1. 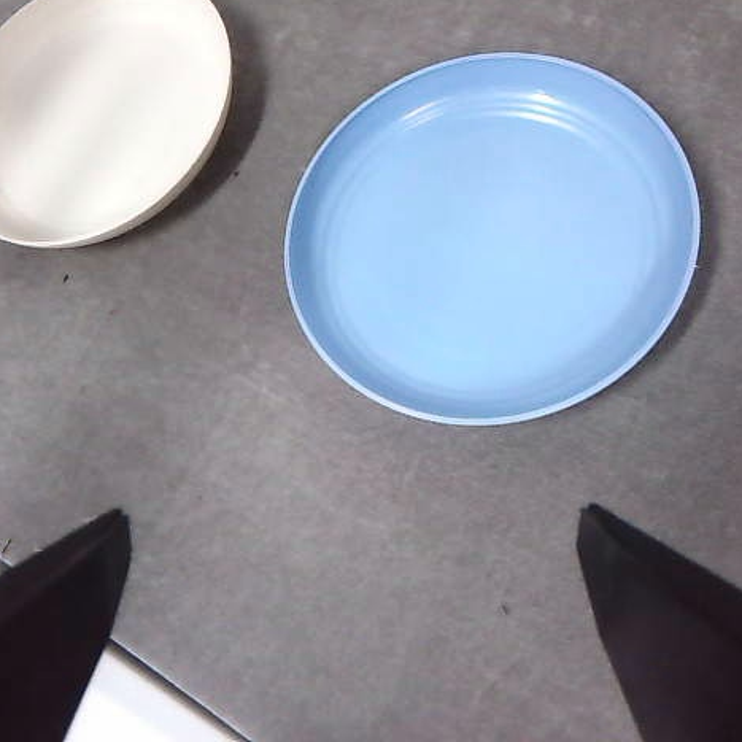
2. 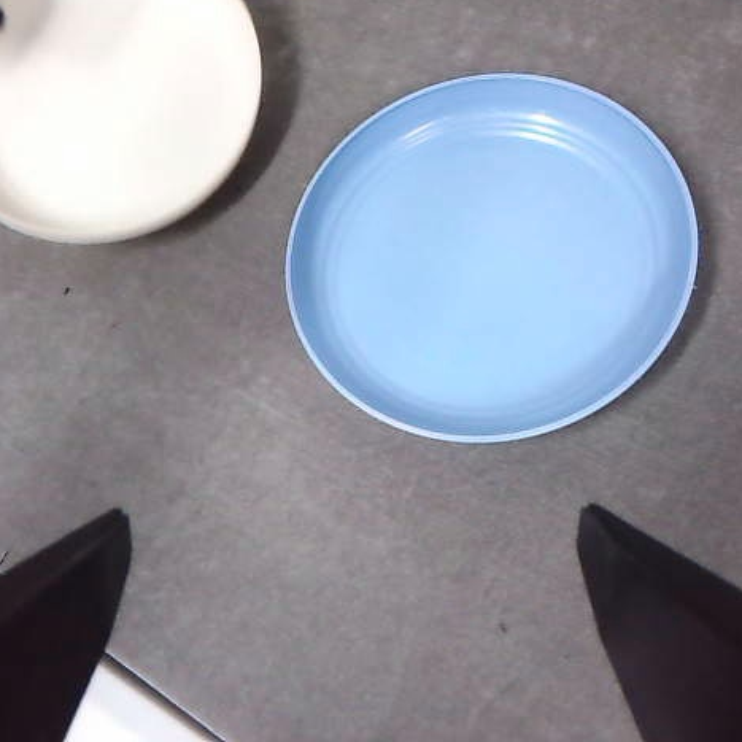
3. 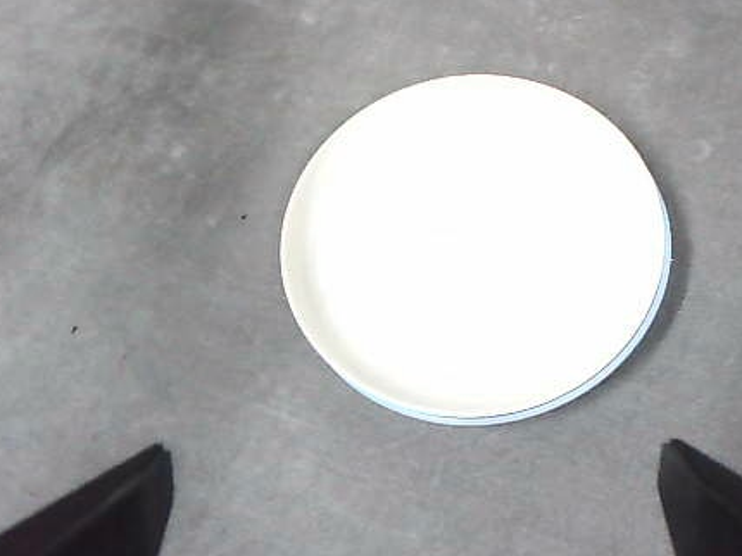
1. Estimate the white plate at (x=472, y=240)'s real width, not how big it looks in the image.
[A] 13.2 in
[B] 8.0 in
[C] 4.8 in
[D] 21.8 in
B
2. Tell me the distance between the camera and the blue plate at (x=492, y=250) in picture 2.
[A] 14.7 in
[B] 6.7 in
A
